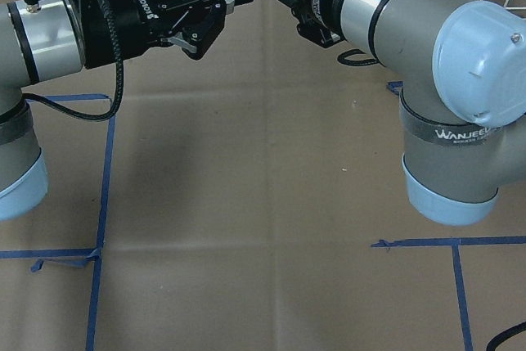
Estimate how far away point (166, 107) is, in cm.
87.9
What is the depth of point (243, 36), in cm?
92.9
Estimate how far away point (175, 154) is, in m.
0.849
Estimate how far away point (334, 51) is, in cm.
90.6
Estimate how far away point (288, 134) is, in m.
0.855
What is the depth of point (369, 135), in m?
0.843
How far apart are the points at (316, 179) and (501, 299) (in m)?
0.285
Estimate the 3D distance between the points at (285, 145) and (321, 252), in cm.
16.2
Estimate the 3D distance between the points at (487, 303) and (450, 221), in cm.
34.6
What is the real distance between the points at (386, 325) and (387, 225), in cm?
13.0
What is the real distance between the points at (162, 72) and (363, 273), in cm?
42.7
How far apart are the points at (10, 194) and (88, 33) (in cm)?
16.7
